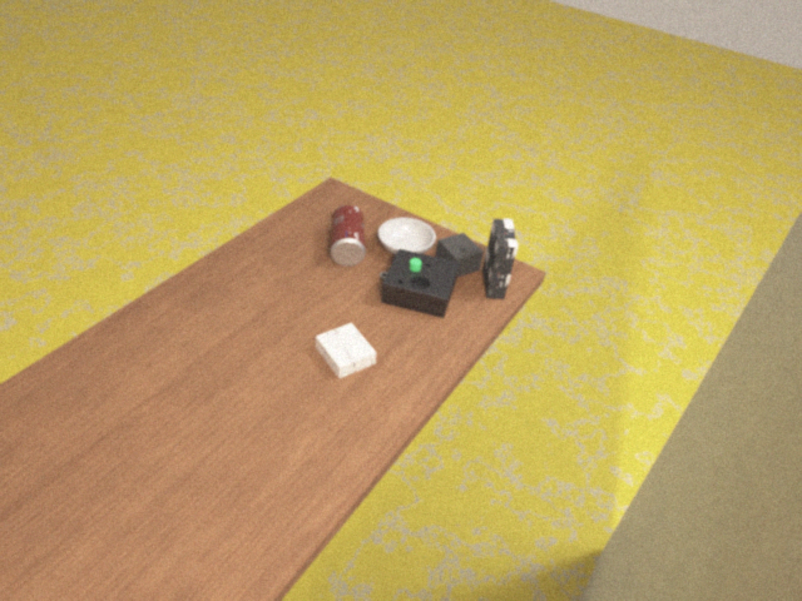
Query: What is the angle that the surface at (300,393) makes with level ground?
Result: 0 degrees
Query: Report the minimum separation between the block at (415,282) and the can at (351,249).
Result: 6.0 cm
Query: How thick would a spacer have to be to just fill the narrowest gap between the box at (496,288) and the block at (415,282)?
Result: 5.3 cm
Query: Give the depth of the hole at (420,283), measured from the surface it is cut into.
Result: 1.3 cm
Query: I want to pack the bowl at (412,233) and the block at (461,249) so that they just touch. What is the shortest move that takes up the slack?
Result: 0.8 cm
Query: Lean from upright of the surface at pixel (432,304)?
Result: 0 degrees
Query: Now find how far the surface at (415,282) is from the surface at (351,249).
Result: 14.1 cm
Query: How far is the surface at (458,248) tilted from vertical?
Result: 89 degrees
